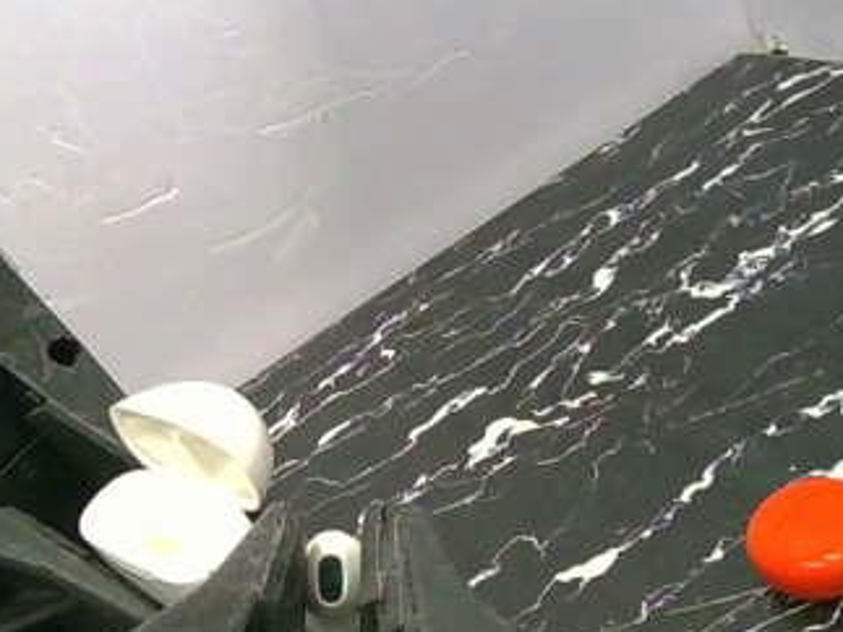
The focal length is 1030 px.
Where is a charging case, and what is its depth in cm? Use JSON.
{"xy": [168, 518], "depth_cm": 21.1}
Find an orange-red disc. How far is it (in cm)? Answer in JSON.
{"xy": [823, 536], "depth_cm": 35.5}
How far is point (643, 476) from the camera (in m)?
0.460
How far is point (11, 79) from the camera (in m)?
0.677
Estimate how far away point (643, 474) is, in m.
0.460
